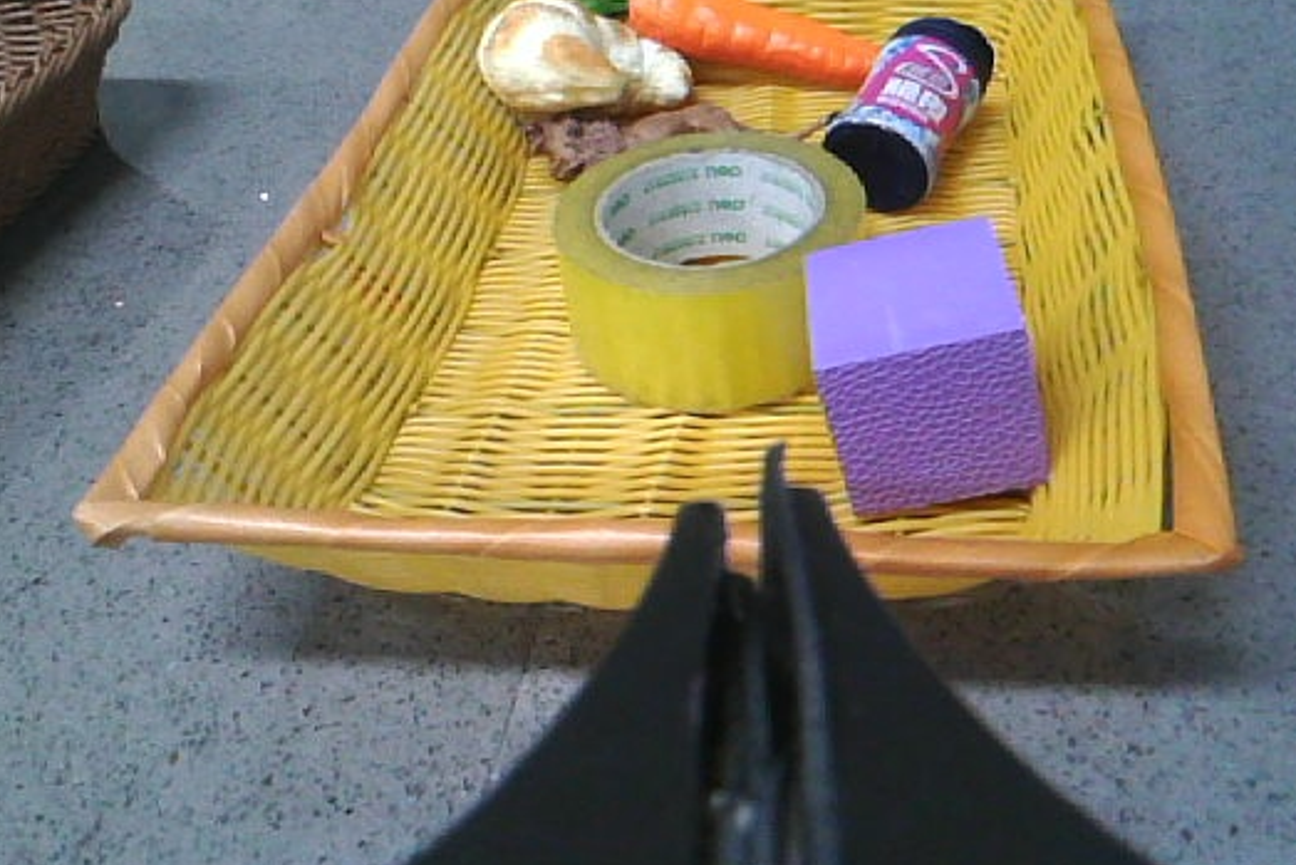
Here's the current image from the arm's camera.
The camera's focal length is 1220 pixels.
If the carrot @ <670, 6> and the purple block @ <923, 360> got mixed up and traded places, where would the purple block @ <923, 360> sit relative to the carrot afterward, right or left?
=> left
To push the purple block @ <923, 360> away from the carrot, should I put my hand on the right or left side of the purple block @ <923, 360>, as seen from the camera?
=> left
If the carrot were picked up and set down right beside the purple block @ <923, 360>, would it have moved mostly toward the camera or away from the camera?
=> toward the camera
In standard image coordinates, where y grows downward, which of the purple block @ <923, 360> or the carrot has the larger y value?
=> the purple block
